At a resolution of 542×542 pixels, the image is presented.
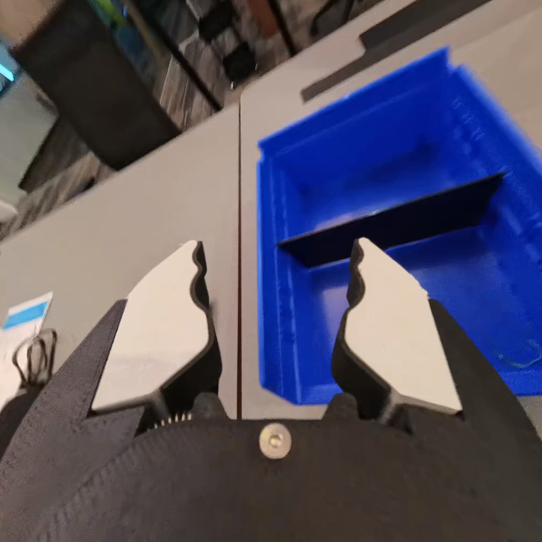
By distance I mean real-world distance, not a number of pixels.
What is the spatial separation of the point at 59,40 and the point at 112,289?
0.801 metres

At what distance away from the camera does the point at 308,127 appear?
0.299m

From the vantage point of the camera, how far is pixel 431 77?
9.82 inches

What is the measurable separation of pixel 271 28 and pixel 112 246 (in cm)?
254.8

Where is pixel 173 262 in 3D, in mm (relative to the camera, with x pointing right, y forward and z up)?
(-39, 106, 4)

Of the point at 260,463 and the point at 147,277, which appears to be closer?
the point at 260,463

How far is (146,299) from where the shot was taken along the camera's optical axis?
89 millimetres

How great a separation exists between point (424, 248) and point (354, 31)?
0.500 metres

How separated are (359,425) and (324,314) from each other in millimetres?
248

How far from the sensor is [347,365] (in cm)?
7.0

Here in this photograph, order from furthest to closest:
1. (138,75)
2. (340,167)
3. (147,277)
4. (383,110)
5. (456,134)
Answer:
(138,75) → (340,167) → (383,110) → (456,134) → (147,277)

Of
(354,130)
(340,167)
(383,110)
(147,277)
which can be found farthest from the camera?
(340,167)

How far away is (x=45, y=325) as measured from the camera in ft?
2.074

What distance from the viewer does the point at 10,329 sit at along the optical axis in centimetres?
71.4

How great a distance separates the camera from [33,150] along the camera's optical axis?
423.9cm

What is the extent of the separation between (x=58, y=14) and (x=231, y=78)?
166.9cm

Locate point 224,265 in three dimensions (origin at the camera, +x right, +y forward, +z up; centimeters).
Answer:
(-7.3, 41.9, 0.9)

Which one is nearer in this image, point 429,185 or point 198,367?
point 198,367

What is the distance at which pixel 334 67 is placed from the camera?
1.550ft

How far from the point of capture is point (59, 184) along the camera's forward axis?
132.54 inches

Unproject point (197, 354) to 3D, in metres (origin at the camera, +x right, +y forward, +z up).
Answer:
(-0.019, 0.071, -0.022)

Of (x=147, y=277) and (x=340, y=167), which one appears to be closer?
(x=147, y=277)

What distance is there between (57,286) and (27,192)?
4.678 m
